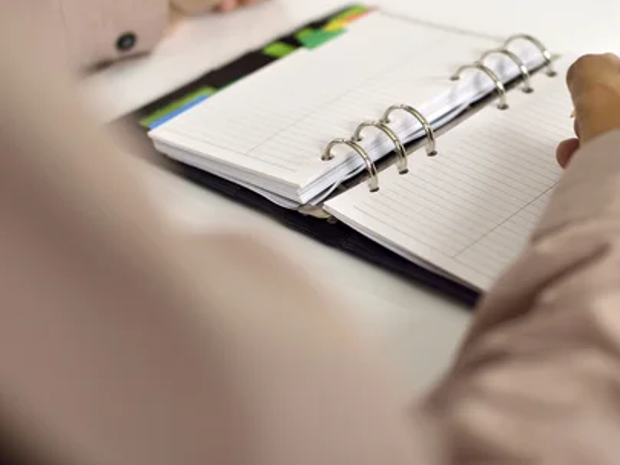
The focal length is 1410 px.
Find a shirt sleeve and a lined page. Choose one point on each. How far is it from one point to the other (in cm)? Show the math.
Shirt sleeve: at (103, 0), depth: about 75.1 cm
Lined page: at (329, 102), depth: about 69.6 cm
Difference across the image: about 13.7 cm
Depth difference = 75.1 - 69.6 = 5.5 cm
Distance = sqrt(difference across the image^2 + depth difference^2) = sqrt(13.7^2 + 5.5^2) = 14.8 cm
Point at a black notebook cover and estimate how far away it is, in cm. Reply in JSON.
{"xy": [342, 232], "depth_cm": 61.2}
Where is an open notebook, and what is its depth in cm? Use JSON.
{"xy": [390, 141], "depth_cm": 65.1}
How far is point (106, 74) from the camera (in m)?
0.77
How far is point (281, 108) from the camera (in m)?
0.70
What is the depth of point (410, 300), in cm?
58.2
